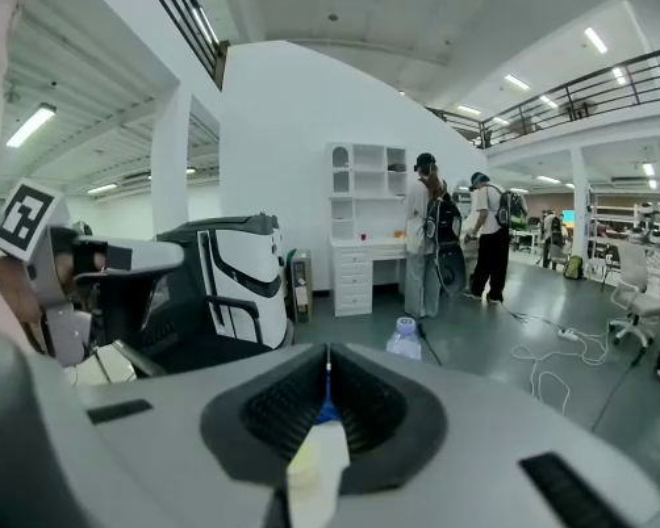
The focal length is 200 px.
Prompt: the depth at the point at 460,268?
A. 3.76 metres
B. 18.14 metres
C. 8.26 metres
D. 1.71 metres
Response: D

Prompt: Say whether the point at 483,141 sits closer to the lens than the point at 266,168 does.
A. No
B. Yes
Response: A

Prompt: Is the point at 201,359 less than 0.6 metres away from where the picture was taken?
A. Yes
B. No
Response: B

